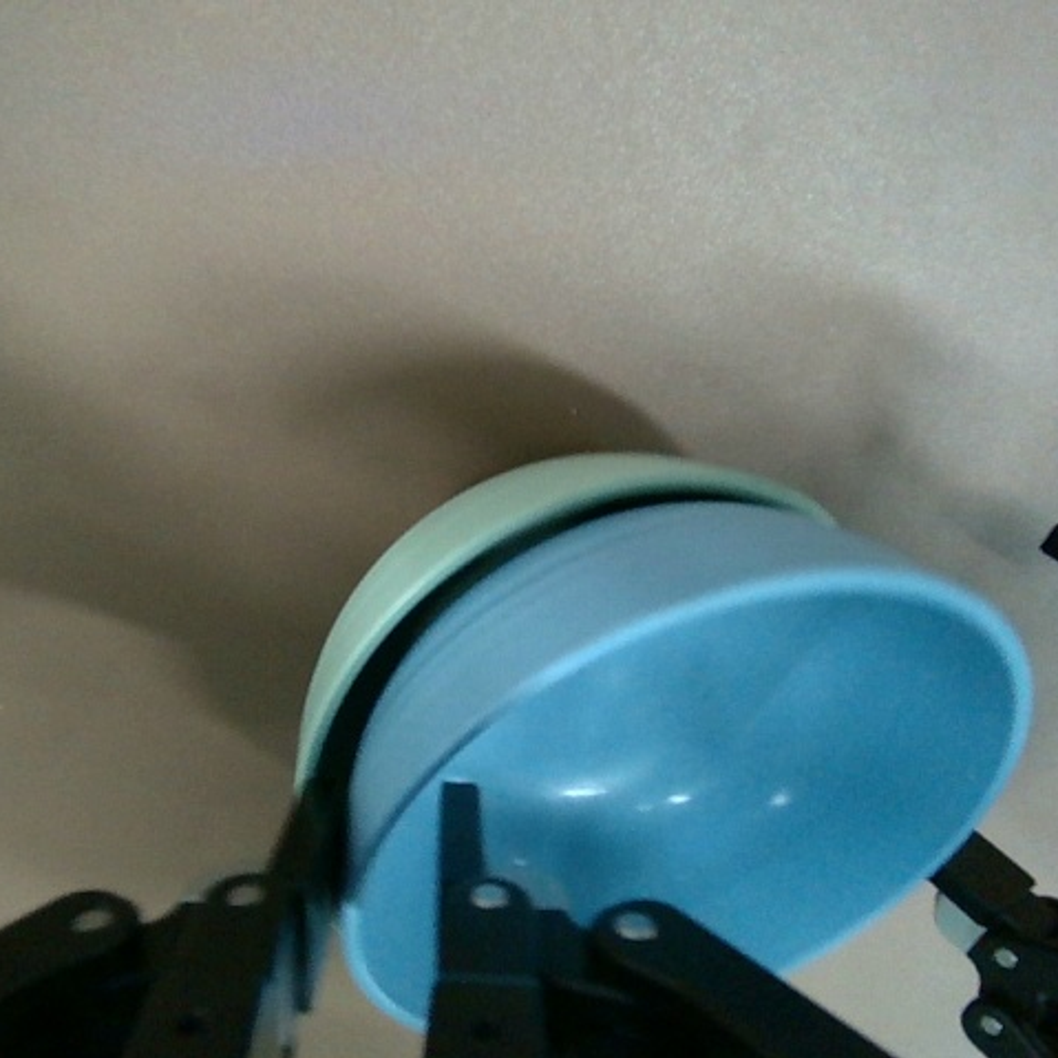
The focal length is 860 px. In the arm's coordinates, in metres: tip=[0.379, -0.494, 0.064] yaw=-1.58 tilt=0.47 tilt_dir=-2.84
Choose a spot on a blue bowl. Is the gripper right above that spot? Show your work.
Blue bowl: at (725, 712)
Where the gripper would land: (361, 639)
Error right in the image ≈ 0.085 m
Error up in the image ≈ -0.005 m
Image right, in the arm's axes = (cos(yaw), sin(yaw)) = (cos(-1.58), sin(-1.58)) = (-0.009, -1.000)
Image up, in the arm's axes = (-sin(yaw), cos(yaw)) = (1.000, -0.009)
Move = error right * image right + error up * image up = 0.085 * (-0.009, -1.000) + (-0.005) * (1.000, -0.009) = (-0.006, -0.085) m
New position = tip + move = (0.379, -0.494) + (-0.006, -0.085) = (0.373, -0.579) m
Length of the move = sqrt((-0.006)^2 + (-0.085)^2) = 0.085 m
Lined up (within 0.02 m)? 0.085 >= 0.02, so no
